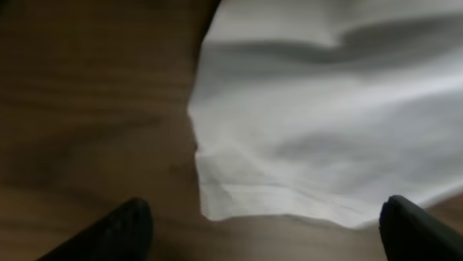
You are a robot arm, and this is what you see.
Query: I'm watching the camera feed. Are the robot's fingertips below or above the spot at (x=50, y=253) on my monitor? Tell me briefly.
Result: In the photo, the robot's fingertips are above the spot at (x=50, y=253).
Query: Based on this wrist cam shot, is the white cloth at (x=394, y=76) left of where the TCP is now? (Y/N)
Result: N
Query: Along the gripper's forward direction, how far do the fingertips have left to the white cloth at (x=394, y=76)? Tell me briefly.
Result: To be level with the white cloth at (x=394, y=76), the gripper must still advance 0.068 m.
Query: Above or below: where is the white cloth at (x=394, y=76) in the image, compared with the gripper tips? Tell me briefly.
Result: The white cloth at (x=394, y=76) appears above the gripper tips in the image.
